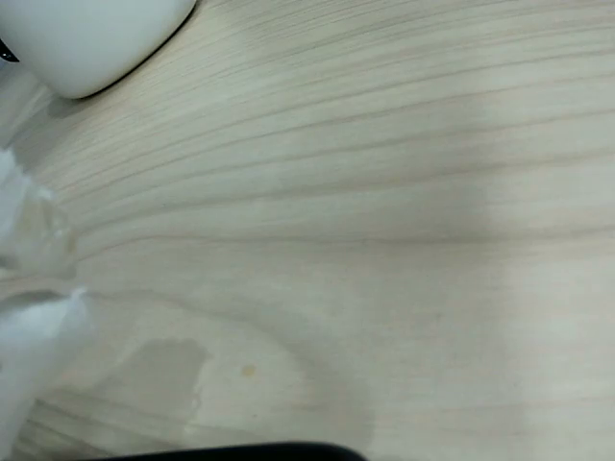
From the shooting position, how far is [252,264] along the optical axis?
0.316ft

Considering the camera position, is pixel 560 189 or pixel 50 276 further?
pixel 50 276

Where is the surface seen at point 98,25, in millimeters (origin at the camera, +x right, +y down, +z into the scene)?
(-80, -74, 164)

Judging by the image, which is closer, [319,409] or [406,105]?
[319,409]

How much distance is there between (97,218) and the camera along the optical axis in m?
0.134

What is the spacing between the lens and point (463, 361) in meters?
0.068

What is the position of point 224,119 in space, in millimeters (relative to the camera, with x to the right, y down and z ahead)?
(-26, -29, 131)

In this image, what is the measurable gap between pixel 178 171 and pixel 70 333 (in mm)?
45

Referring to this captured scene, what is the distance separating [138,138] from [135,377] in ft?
0.262

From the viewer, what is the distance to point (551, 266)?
0.070m

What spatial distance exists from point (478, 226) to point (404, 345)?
20 millimetres

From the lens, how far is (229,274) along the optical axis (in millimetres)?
97

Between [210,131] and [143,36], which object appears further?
[143,36]

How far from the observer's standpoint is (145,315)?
10.1 cm

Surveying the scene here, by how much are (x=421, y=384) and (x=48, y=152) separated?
0.573 ft

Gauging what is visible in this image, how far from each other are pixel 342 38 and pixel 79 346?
0.304 feet

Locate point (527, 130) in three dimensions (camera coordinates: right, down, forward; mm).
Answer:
(31, -18, 86)

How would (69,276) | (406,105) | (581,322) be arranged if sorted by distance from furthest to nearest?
(69,276) > (406,105) > (581,322)

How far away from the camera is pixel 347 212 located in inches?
3.67

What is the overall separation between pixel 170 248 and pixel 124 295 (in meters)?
0.014

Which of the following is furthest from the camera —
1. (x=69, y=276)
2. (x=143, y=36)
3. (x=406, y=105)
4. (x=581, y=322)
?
(x=143, y=36)

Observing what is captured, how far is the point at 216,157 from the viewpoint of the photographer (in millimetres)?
122

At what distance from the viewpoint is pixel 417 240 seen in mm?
83
